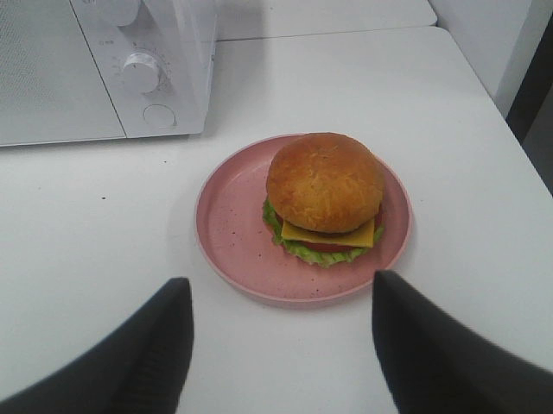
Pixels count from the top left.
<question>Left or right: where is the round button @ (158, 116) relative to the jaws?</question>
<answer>left</answer>
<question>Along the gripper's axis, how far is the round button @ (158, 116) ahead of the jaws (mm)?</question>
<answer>389 mm</answer>
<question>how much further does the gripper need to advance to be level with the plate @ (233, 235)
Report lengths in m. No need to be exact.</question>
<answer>0.28 m</answer>
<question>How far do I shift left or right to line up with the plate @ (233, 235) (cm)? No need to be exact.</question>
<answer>left: 4 cm</answer>
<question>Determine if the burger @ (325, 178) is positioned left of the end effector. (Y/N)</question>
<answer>N</answer>
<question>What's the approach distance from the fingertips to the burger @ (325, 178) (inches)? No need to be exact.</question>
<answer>9 in</answer>
